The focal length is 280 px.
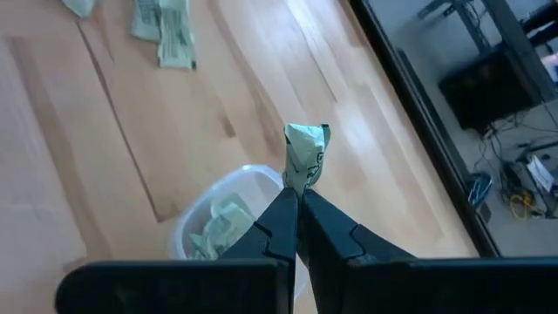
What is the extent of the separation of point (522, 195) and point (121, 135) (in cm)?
321.1

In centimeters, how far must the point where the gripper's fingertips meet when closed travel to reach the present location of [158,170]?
14.1

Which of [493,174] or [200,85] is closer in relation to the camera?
[200,85]

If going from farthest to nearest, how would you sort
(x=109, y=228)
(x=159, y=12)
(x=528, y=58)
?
(x=528, y=58) → (x=159, y=12) → (x=109, y=228)

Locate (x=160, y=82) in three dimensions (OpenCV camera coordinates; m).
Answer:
(-0.095, -0.060, 0.233)

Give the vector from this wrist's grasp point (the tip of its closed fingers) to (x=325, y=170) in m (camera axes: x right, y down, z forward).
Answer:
(0.040, -0.003, 0.185)

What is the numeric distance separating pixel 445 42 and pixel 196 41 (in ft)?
10.444

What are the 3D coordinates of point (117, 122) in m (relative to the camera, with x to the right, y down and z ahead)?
(-0.116, -0.024, 0.206)

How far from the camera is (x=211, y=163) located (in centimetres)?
23.3

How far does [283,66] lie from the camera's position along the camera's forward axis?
12.28 inches

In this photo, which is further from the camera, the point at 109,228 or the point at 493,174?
the point at 493,174

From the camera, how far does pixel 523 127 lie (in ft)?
8.506

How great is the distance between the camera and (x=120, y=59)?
222 millimetres

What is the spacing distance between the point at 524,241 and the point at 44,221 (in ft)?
10.007

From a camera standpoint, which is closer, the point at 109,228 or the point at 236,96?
the point at 109,228

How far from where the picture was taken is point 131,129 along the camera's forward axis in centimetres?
20.9

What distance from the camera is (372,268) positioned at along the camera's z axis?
0.173ft

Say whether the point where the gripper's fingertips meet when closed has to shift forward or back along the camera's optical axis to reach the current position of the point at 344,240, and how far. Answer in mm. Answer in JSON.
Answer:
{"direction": "back", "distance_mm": 41}

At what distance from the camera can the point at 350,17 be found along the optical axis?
0.413m

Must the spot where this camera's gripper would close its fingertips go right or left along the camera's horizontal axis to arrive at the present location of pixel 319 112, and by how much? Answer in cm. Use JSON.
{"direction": "right", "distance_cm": 3.7}

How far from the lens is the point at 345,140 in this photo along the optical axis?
324mm

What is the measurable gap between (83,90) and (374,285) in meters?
0.228

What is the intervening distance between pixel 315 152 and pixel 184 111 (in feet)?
0.540

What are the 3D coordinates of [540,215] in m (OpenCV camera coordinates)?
(2.332, 0.527, 2.489)

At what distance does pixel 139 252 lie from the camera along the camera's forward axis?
187 mm

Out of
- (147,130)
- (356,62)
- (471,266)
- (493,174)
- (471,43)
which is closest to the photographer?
(471,266)
